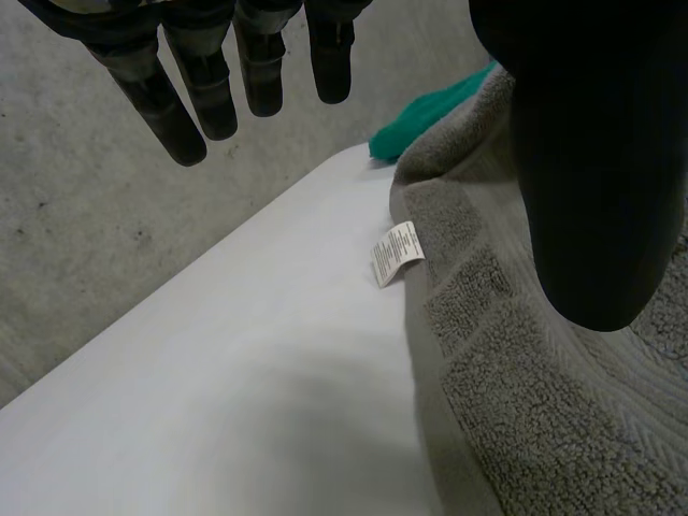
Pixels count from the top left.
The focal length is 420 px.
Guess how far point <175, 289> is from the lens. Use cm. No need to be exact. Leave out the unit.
56
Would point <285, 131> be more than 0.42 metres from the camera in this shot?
Yes.
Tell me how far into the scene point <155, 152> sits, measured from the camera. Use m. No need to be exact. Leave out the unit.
0.60
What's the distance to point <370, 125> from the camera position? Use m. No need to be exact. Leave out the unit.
0.93
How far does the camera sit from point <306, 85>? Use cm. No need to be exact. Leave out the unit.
79
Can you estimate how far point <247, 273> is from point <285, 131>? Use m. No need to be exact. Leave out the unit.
0.37
